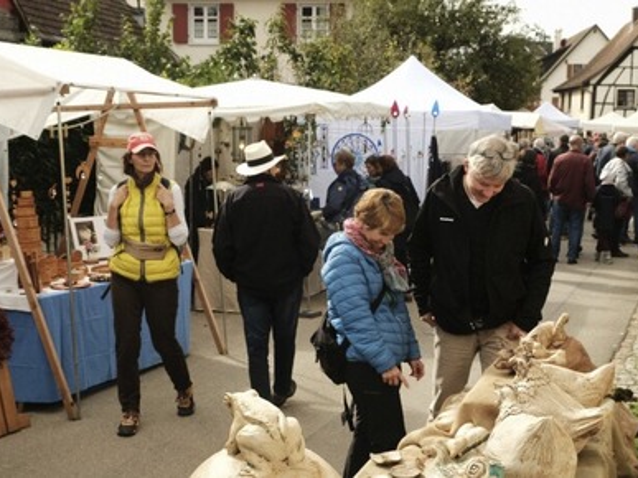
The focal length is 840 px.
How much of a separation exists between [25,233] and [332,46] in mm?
11448

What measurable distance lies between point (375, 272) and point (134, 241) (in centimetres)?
201

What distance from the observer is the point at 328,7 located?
30764mm

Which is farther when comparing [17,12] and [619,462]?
[17,12]

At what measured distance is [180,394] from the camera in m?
5.40

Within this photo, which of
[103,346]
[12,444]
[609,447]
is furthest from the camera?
[103,346]

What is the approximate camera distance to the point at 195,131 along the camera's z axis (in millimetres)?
7447

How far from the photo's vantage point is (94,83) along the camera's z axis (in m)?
5.26

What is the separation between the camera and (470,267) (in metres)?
3.76

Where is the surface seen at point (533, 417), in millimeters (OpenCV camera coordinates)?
(615, 513, 2395)

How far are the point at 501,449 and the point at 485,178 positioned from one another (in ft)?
4.88

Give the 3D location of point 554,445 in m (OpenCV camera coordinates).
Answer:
(0.66, 0.58, 2.34)

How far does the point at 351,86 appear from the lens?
17991 millimetres

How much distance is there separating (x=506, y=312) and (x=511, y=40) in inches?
1318

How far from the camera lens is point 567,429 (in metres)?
2.63

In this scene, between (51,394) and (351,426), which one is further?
(51,394)

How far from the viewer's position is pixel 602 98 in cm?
4587

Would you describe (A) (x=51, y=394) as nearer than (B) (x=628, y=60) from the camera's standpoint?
Yes

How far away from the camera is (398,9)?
32614 millimetres

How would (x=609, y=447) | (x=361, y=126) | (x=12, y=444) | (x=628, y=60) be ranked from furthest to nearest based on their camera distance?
(x=628, y=60) > (x=361, y=126) > (x=12, y=444) > (x=609, y=447)

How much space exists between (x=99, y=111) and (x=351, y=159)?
290cm

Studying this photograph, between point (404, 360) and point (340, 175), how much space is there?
557 cm

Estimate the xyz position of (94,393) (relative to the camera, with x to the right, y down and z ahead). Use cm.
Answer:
(-158, 109, 595)
